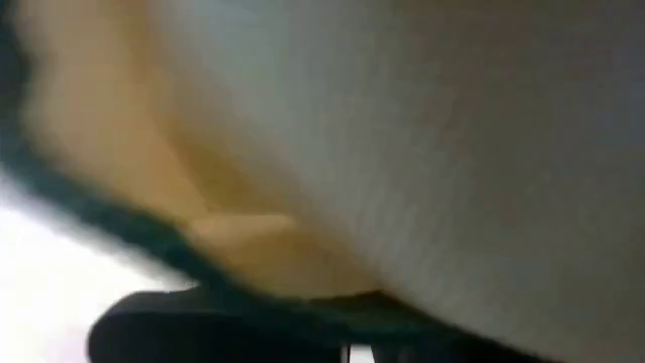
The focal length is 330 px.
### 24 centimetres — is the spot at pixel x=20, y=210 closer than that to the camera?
yep

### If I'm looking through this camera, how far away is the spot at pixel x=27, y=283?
11.7 centimetres

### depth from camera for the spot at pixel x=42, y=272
11.8 centimetres

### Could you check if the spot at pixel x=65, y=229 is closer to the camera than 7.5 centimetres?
nope

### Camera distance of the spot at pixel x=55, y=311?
12.0 centimetres

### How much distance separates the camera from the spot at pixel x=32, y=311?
11.8 centimetres

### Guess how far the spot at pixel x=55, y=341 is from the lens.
11.9 centimetres

